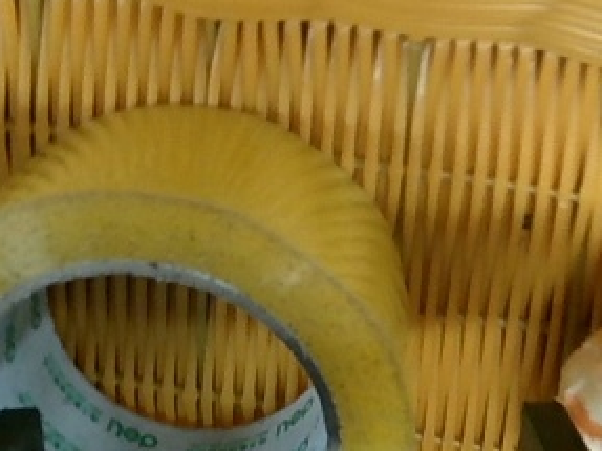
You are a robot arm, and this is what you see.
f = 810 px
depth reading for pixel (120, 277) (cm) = 21
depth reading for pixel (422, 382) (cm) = 22
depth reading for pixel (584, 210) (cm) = 19
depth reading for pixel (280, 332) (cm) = 16
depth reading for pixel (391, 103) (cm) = 19
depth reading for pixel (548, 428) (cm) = 14
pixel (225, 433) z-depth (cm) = 23
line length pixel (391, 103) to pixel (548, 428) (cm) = 8
